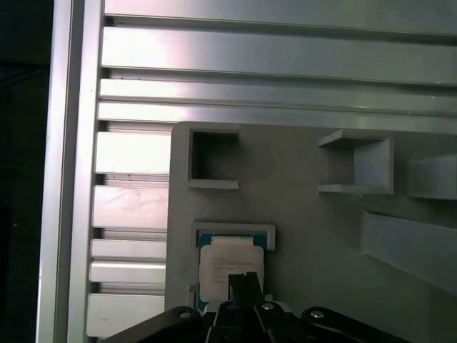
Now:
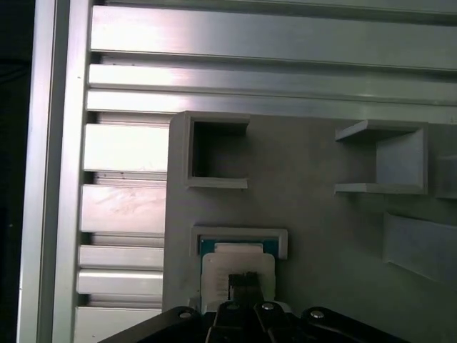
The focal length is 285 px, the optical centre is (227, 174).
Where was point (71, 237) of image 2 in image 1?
[84, 232]
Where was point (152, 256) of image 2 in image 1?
[156, 249]
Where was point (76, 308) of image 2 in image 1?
[89, 295]
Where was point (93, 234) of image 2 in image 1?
[104, 229]
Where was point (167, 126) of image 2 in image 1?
[169, 133]
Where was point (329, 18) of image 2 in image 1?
[313, 38]
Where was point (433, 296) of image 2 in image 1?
[405, 284]
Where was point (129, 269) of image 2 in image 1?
[135, 260]
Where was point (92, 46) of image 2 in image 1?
[103, 63]
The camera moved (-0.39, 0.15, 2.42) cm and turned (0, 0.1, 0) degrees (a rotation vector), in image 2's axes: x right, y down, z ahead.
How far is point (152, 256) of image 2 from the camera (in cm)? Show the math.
Match in image 1: (156, 249)
Lens distortion: small
With the camera's turn undone = (156, 249) rotated by (0, -0.1, 0) degrees = (155, 249)
Disparity in y = 249 - 256 = -7 px, too small to triangulate
Estimated depth: about 18.5 cm
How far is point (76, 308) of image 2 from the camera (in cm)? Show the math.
Match in image 1: (89, 295)
Lens distortion: small
With the camera's turn undone = (89, 295) rotated by (0, -0.1, 0) degrees = (88, 295)
Disparity in y = 295 - 308 = -13 px
Pixels from centre = 295 - 174 = 121 px
Depth = (focal length * move down - pixels from centre * move ahead) / disparity = (285 * 0.15 - 121 * 2.42) / (-13) = (42.75 - 292.82) / (-13) = -250.07 / (-13) = 19.2 cm
